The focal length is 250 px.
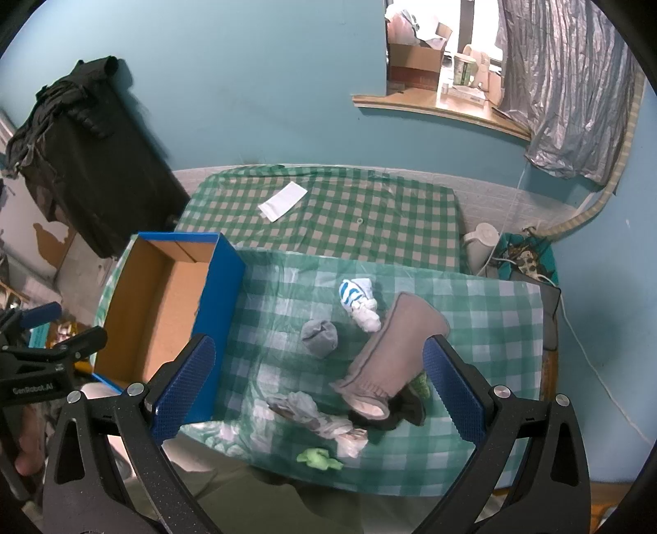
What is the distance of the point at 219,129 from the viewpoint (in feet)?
2.914

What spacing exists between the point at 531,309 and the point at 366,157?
781 millimetres

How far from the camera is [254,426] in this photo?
34.0 cm

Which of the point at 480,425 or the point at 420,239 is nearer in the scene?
the point at 480,425

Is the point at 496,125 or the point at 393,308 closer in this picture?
the point at 393,308

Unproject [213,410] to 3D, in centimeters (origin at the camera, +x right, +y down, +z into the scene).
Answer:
(-17.9, 24.7, 35.6)

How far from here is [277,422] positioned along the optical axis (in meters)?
0.341

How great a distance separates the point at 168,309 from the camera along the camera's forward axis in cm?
45.9

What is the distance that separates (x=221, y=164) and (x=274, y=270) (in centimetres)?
88.8

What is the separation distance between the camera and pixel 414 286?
416mm

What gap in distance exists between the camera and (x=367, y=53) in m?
0.527

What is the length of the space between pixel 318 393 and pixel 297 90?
33.43 inches

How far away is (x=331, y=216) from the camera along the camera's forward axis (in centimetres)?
92.2

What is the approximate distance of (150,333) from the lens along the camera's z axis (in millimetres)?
437

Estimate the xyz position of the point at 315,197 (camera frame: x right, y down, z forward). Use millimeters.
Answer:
(-12, -267, 961)

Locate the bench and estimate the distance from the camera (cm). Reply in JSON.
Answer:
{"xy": [485, 311], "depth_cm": 37.0}

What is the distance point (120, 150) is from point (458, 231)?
1442 mm
